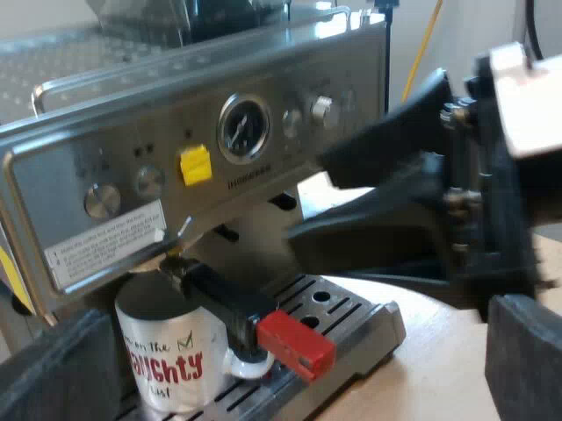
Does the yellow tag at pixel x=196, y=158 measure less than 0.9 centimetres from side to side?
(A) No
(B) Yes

A

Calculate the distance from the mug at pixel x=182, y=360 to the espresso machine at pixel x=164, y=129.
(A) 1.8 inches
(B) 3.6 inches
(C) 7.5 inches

C

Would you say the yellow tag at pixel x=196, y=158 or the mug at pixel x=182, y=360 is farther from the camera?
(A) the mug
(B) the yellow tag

A

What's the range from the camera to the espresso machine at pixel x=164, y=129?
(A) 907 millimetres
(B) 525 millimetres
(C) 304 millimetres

C

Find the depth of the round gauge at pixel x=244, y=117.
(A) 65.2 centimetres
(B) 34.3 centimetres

B

